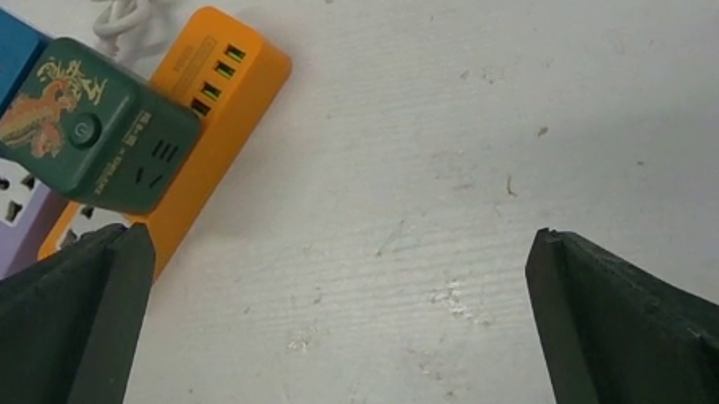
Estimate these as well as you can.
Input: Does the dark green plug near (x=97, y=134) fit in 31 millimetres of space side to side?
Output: no
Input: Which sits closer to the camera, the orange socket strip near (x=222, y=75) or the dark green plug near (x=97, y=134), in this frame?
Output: the dark green plug
